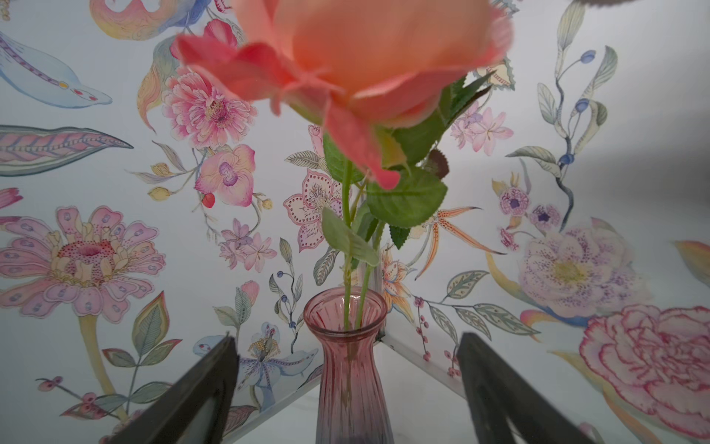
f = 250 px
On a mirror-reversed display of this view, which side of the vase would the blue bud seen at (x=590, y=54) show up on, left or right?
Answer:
left
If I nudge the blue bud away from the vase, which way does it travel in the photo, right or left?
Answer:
right
